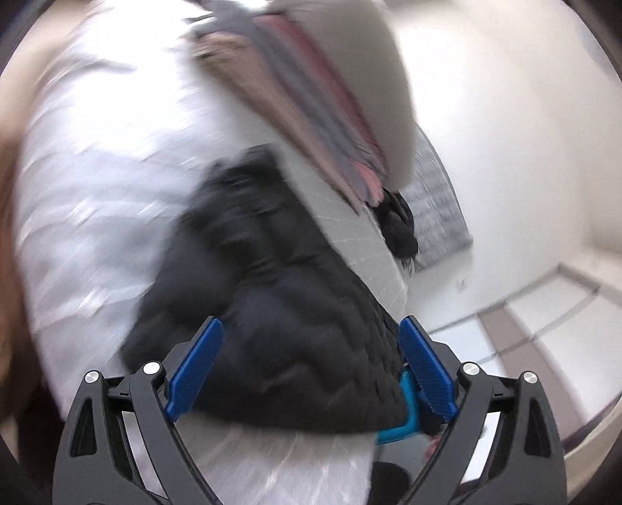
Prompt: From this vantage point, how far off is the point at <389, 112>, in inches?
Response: 24.3 inches

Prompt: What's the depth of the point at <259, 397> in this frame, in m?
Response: 0.172 metres

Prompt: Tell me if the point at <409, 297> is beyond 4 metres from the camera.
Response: no

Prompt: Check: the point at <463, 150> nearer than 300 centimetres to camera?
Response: yes

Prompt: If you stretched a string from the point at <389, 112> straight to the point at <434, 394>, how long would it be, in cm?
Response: 75.8 centimetres

